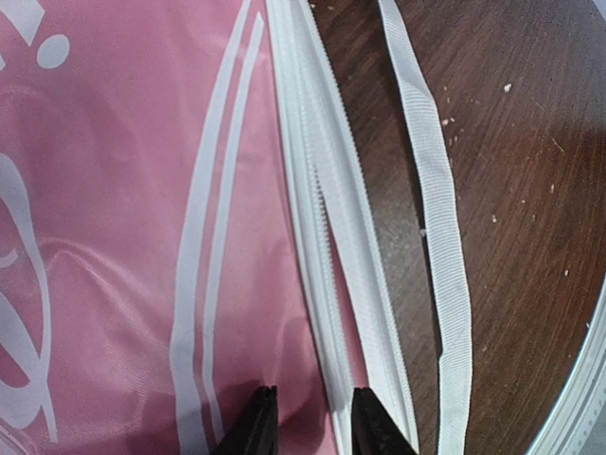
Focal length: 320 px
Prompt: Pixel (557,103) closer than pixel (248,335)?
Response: No.

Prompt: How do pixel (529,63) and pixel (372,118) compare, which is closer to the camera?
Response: Pixel (372,118).

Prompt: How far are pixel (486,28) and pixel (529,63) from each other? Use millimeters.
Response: 42 millimetres.

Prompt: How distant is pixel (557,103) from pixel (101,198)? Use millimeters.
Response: 249 millimetres.

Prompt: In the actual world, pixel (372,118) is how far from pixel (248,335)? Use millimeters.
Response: 84 millimetres.

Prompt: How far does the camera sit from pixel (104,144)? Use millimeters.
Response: 78 millimetres.

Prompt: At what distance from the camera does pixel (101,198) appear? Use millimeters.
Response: 78 millimetres.

